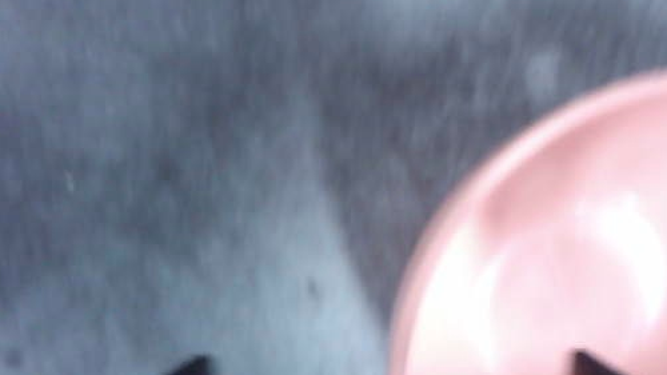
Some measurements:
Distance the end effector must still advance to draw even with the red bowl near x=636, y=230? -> around 50 millimeters
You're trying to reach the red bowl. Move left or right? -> right
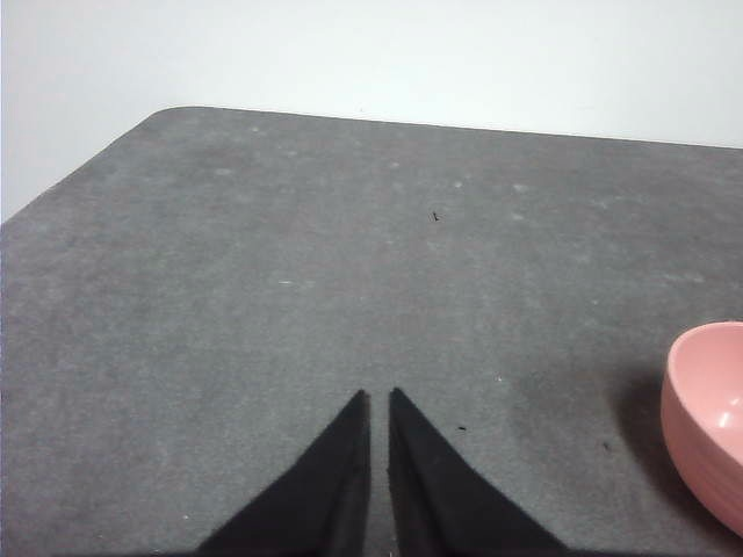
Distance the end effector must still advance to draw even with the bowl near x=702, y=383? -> around 123 millimeters
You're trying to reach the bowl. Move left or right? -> right
